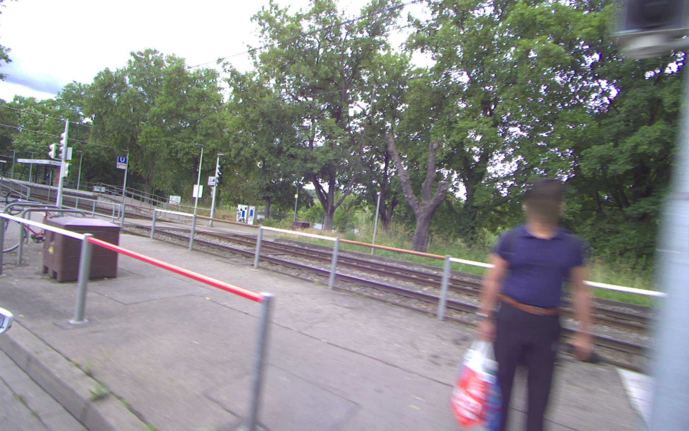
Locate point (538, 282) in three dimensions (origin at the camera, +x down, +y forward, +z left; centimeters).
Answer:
(34, 216, -117)

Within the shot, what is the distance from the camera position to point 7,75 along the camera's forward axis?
18.4m

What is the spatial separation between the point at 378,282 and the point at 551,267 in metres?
7.34

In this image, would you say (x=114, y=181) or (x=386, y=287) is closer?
(x=386, y=287)

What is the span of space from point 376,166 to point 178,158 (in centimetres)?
1633

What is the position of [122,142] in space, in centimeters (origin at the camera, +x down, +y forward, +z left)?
(-805, 3561, 2251)

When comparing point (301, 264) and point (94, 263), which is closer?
point (94, 263)

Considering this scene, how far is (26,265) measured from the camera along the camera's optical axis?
5.79m

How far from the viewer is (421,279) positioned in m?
10.2

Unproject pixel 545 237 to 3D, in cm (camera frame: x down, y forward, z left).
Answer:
(8, 222, -125)

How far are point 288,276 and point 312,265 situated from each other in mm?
2484

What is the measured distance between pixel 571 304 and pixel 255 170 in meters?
31.4

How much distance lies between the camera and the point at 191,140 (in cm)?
2870

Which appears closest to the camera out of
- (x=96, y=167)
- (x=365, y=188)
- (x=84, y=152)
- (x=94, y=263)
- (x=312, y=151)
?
(x=94, y=263)

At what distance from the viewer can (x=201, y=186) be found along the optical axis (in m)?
30.5

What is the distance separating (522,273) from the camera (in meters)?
2.24

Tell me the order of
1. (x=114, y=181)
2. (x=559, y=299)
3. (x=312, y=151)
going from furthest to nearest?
(x=114, y=181) → (x=312, y=151) → (x=559, y=299)

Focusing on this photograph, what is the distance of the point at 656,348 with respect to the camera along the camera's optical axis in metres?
5.69

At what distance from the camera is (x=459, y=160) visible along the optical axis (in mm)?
19129

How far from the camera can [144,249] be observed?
869 centimetres

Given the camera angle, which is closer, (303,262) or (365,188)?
(303,262)

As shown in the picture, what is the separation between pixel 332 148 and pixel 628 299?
15.7 meters

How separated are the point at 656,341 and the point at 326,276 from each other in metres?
7.04
